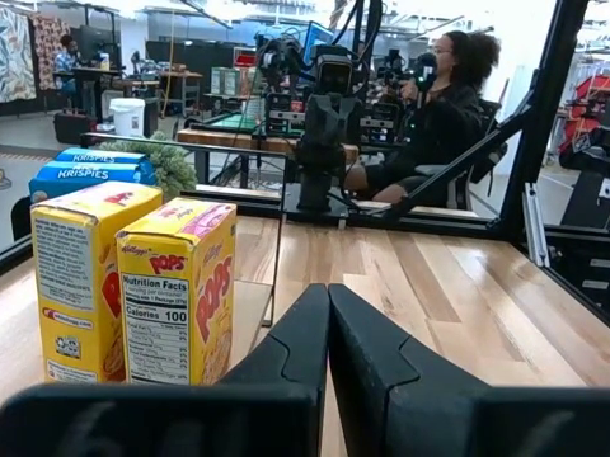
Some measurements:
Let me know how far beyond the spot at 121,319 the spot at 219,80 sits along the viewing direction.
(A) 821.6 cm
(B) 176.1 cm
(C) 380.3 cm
B
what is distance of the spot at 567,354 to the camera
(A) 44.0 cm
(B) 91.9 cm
A
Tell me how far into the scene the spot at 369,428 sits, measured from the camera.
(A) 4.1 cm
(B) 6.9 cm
B
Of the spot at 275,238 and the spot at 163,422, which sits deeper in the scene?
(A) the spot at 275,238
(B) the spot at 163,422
A
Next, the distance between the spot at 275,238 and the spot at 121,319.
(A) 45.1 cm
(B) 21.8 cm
A
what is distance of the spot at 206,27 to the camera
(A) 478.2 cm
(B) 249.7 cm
A
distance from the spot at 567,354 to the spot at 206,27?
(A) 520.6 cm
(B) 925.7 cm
A
